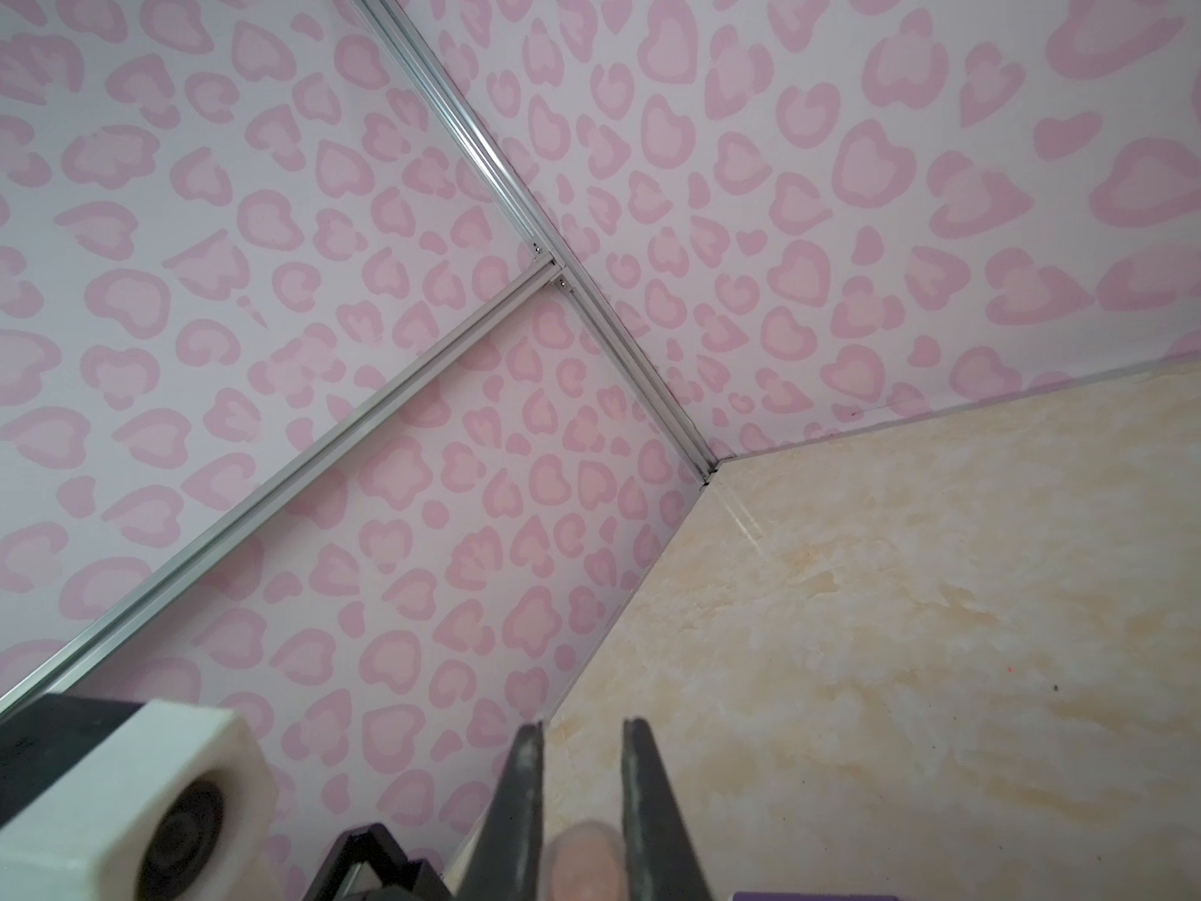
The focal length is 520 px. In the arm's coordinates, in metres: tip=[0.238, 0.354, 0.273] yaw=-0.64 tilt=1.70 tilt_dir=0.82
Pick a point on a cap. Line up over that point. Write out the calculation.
Cap: at (585, 875)
Where the gripper would land: (570, 756)
Offset right in the image ≈ 0.008 m
Offset up in the image ≈ -0.028 m
Image right, in the arm's axes = (cos(yaw), sin(yaw)) = (cos(-0.64), sin(-0.64)) = (0.802, -0.597)
Image up, in the arm's axes = (-sin(yaw), cos(yaw)) = (0.597, 0.802)
Move = offset right * image right + offset up * image up = 0.008 * (0.802, -0.597) + (-0.028) * (0.597, 0.802) = (-0.010, -0.027) m
Goal = tip + move = (0.238, 0.354) + (-0.010, -0.027) = (0.228, 0.327) m
Length of the move = sqrt((-0.010)^2 + (-0.027)^2) = 0.029 m
Lined up to begin with (within 0.02 m)? 0.029 >= 0.02, so no
